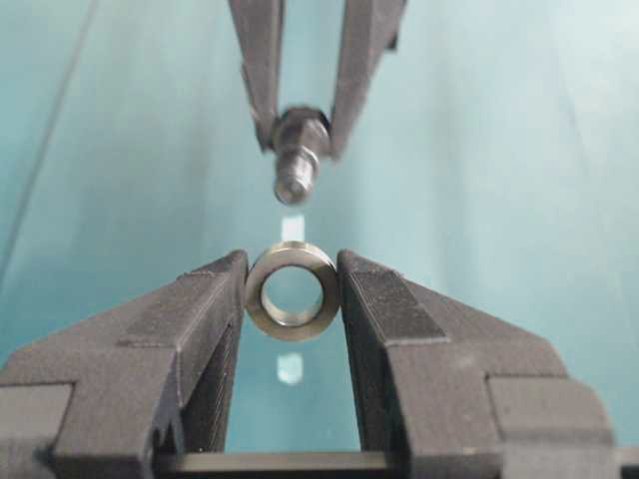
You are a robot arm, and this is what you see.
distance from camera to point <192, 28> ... 16.0 in
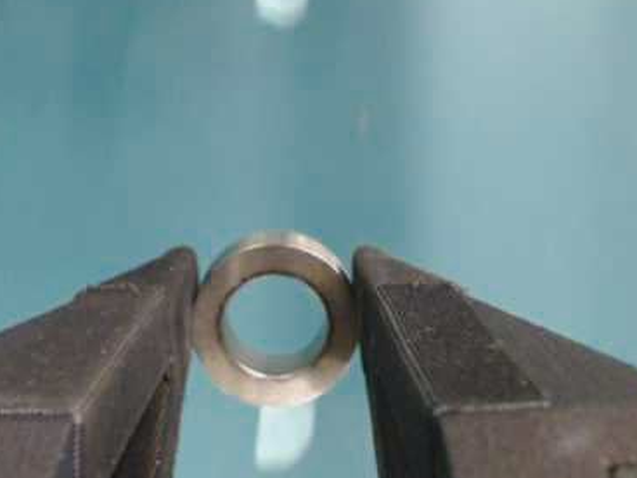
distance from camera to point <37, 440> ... 3.1 in
